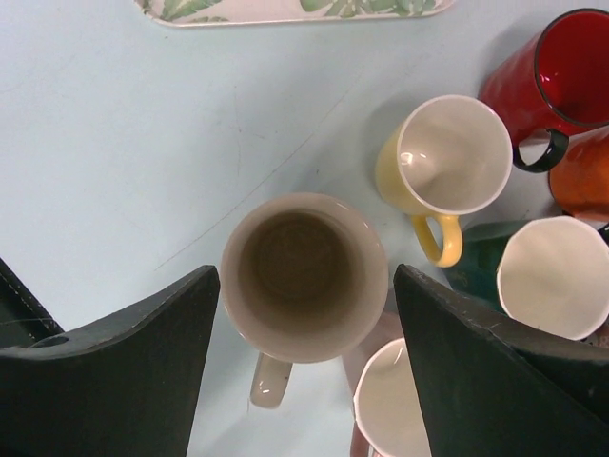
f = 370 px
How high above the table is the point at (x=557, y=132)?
approximately 7.7 cm
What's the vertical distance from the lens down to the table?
approximately 34.0 cm
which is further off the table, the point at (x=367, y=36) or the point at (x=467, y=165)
the point at (x=467, y=165)
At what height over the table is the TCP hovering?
approximately 19.1 cm
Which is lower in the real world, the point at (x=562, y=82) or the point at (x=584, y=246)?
the point at (x=562, y=82)
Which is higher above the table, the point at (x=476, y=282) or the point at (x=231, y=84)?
the point at (x=476, y=282)
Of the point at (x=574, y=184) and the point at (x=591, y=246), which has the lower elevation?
the point at (x=574, y=184)
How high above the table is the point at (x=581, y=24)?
approximately 7.3 cm
